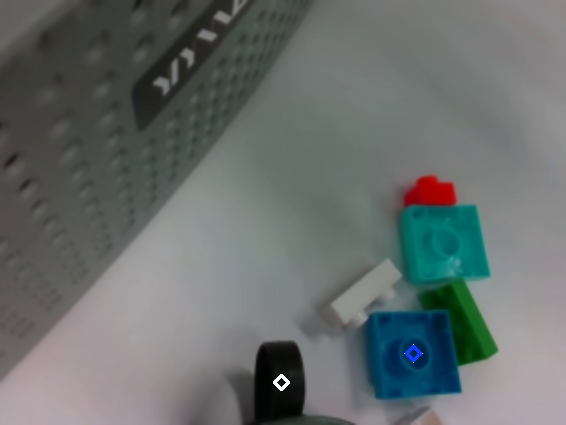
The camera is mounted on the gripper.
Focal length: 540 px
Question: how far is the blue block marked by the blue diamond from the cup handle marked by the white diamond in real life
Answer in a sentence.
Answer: I get 70mm.

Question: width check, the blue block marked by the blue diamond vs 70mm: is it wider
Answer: No.

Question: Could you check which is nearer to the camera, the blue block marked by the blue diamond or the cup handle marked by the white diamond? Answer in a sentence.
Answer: The cup handle sits closer.

